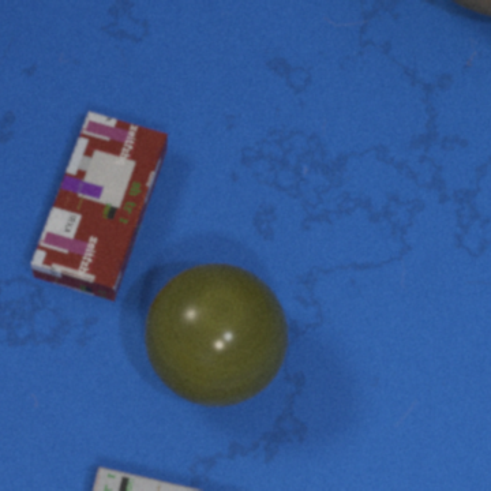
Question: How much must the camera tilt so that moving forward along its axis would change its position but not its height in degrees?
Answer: 66

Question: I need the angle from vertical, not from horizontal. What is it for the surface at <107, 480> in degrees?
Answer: 90

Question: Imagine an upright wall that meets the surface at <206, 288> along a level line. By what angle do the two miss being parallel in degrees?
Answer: 67

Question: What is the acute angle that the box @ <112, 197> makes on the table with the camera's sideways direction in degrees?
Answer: 74

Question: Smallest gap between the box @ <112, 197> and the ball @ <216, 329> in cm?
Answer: 2.1

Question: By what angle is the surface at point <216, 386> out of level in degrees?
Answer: 64

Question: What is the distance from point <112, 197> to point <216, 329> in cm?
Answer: 9.2

